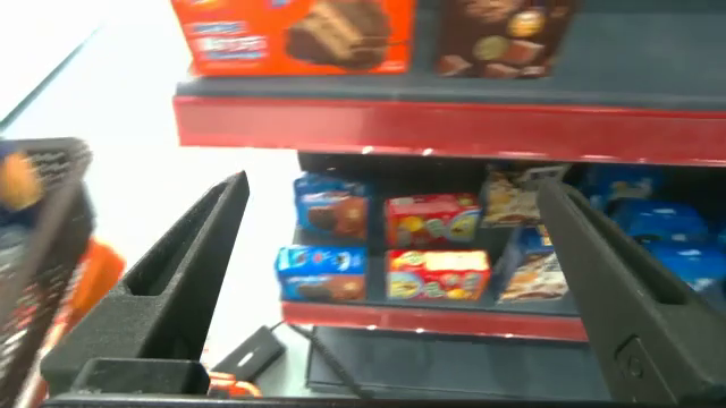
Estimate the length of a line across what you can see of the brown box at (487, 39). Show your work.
Actual size ≈ 8.3 cm
Opposite edges: (440, 39), (562, 39)
Size in pixels = 562 - 440 = 122 px
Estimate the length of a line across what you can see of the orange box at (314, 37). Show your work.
Actual size ≈ 16.3 cm
Opposite edges: (185, 37), (411, 37)
Size in pixels = 411 - 185 = 226 px
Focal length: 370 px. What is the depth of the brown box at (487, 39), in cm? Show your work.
Distance from the camera = focal length × actual size / size in pixels = 370 × 8.3 / 122 = 25.2 cm
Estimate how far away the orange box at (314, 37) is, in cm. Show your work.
Distance from the camera = focal length × actual size / size in pixels = 370 × 16.3 / 226 = 26.7 cm
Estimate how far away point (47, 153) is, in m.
0.335
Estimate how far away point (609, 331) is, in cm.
9.3
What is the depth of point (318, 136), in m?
0.290
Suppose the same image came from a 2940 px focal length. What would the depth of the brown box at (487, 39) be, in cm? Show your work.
Distance from the camera = focal length × actual size / size in pixels = 2940 × 8.3 / 122 = 200.0 cm
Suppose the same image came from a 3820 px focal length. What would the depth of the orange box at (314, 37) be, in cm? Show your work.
Distance from the camera = focal length × actual size / size in pixels = 3820 × 16.3 / 226 = 275.5 cm
